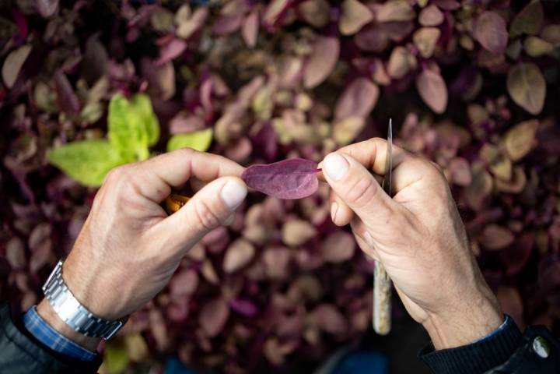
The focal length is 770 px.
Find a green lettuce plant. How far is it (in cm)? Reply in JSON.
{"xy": [121, 142], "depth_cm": 75.8}
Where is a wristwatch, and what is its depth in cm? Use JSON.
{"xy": [76, 308], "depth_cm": 61.4}
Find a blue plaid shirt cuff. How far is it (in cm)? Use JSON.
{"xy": [54, 337], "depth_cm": 61.8}
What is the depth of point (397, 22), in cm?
74.8
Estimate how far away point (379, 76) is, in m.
0.778
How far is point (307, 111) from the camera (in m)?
0.823
